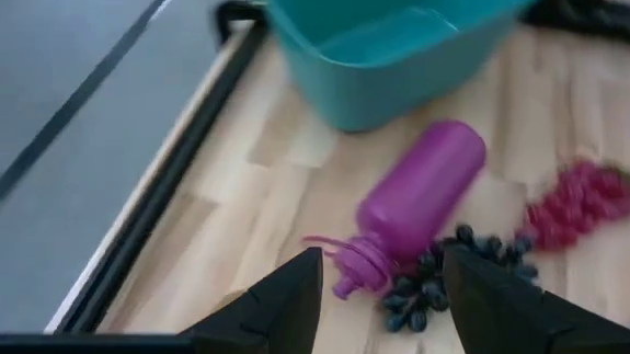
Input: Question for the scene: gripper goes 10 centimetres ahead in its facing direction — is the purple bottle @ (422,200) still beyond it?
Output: yes
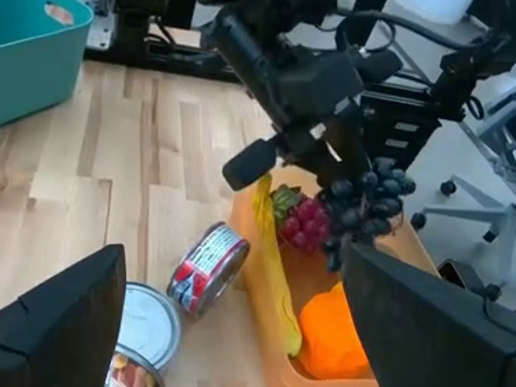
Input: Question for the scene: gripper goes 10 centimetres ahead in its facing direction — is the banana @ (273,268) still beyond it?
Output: yes
